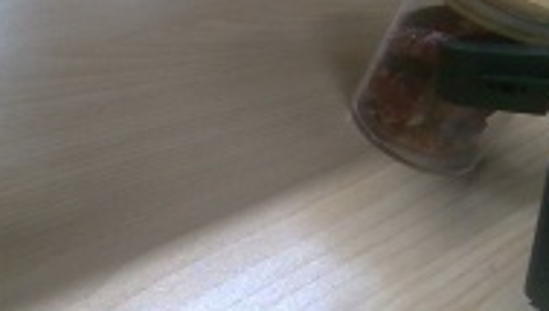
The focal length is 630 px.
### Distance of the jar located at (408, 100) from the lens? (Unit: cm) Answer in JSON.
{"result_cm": 25.4}

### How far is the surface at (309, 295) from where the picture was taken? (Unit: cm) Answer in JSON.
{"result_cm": 21.1}

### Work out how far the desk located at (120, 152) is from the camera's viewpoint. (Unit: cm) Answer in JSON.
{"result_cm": 22.6}

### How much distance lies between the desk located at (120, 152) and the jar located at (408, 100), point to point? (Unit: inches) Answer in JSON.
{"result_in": 4.4}

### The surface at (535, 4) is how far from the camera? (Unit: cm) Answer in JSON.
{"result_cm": 21.7}

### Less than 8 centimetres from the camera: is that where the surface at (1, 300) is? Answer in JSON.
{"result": false}

